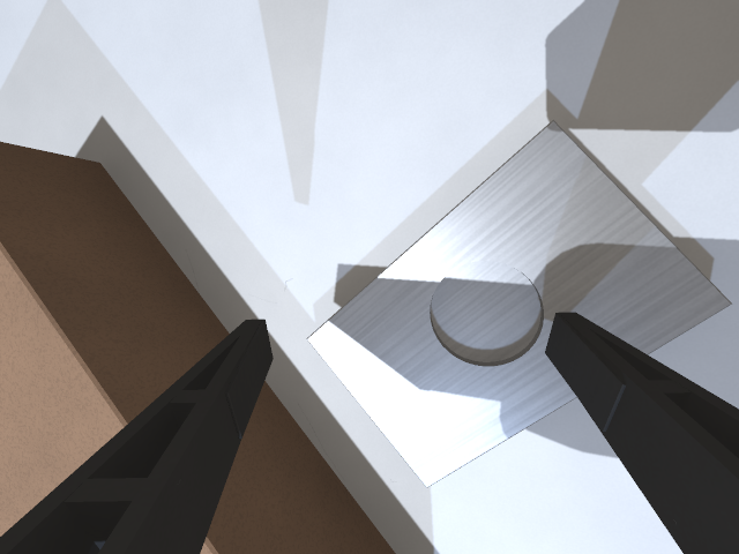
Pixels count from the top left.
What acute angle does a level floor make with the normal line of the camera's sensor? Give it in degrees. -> 73 deg
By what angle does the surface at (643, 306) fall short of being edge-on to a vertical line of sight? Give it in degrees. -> 90 deg
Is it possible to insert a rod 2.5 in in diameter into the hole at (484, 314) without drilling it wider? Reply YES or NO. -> NO
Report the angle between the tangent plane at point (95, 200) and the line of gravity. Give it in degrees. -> 0 deg
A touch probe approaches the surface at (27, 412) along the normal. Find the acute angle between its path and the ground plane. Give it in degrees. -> 90 deg
